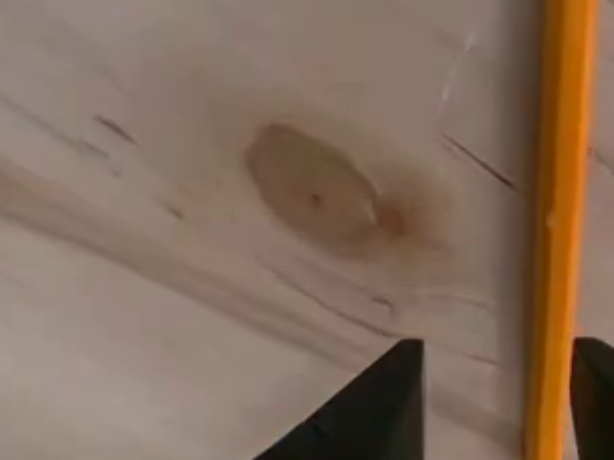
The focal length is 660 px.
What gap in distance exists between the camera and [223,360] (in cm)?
13.1

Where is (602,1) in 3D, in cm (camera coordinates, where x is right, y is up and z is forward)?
(4.5, 3.5, 9.5)

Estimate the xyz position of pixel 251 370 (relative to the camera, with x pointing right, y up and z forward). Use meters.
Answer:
(-0.010, -0.027, 0.131)

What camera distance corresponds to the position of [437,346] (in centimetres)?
12.3

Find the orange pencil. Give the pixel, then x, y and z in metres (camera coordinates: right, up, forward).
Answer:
(564,130), at (0.041, 0.016, 0.100)

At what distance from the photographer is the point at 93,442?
0.473 feet

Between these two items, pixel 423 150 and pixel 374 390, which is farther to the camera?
pixel 423 150

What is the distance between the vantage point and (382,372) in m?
0.09

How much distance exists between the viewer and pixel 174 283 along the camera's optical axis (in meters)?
0.13

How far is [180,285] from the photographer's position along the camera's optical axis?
12.6 centimetres

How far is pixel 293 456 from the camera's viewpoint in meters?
0.07

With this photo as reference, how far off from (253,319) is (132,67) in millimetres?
48

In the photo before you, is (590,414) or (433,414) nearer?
(590,414)

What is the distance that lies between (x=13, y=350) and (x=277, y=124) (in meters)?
0.07

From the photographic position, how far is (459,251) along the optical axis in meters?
0.12

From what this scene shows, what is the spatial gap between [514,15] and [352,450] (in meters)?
0.07

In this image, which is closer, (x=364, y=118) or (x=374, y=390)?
(x=374, y=390)

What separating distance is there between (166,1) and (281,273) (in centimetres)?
4.8
